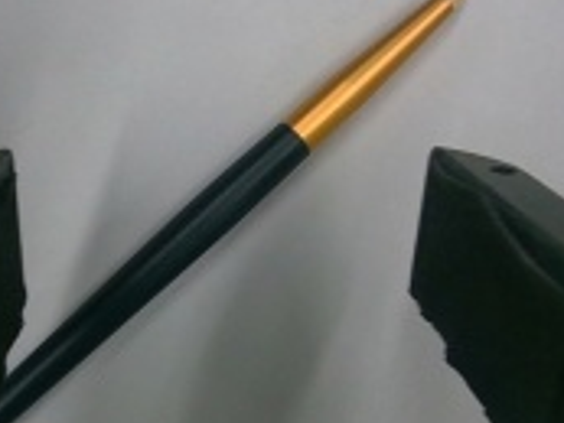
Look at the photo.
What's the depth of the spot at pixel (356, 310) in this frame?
13.3 cm.
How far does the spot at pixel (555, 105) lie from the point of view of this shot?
14.0 cm.
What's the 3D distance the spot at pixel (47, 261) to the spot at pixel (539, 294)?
8.1 cm.
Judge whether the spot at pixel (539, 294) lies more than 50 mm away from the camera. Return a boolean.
True
